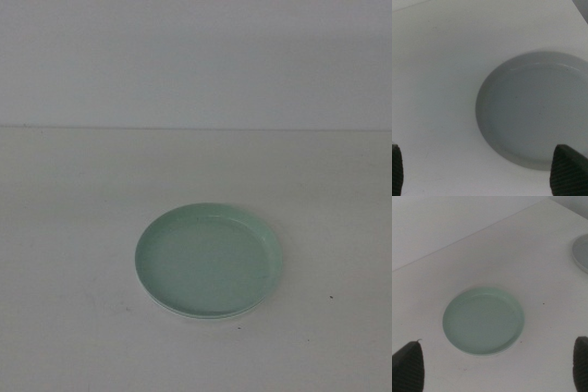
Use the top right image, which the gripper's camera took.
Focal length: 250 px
How far ahead of the fingertips is the grey bowl near <547, 106>, measured along the gripper's pointing direction? (in cm)
Answer:
23.1
Is the grey bowl near <547, 106> leftward or rightward of the gripper?
Answer:
right
